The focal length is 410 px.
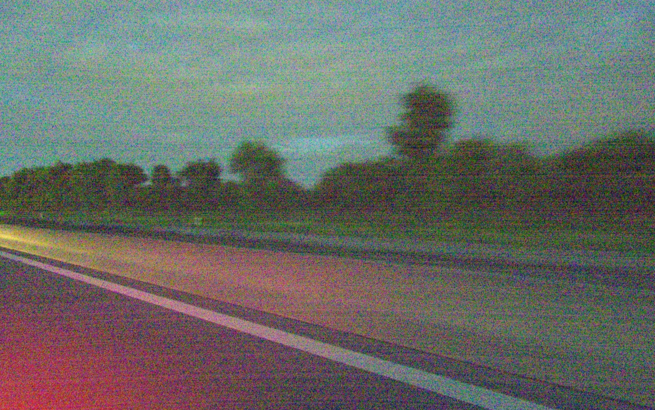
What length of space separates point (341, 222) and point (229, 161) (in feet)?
54.3

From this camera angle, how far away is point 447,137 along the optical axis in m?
31.9

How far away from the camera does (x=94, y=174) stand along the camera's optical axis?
69752 millimetres

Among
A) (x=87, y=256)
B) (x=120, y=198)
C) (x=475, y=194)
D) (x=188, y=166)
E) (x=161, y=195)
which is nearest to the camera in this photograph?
(x=87, y=256)

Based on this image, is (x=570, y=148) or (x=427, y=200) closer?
(x=570, y=148)

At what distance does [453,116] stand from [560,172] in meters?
7.84

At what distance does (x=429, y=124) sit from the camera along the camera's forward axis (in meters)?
29.4

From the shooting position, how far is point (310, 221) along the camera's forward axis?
116 feet

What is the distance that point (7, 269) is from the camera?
30.3ft

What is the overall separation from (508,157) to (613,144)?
546 cm

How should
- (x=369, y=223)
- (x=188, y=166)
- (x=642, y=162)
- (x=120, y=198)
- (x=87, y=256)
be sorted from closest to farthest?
1. (x=87, y=256)
2. (x=642, y=162)
3. (x=369, y=223)
4. (x=188, y=166)
5. (x=120, y=198)

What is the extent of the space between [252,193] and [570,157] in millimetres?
27703

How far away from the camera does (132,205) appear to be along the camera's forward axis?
60011 mm

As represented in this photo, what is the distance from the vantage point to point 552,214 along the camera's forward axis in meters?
25.2

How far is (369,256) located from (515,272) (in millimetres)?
2392

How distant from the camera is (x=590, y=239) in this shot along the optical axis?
20.7 meters

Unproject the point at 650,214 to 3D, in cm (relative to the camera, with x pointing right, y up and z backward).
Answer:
(1692, -48, -2269)

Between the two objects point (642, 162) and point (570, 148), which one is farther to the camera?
point (570, 148)

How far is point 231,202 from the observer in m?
44.5

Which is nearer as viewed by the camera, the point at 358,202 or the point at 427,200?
the point at 427,200

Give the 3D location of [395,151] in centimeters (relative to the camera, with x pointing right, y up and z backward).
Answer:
(518, 401, -3198)

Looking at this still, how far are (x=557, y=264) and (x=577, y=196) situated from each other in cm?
2284

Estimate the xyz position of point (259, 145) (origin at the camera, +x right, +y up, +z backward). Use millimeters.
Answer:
(-6913, 5866, -41294)
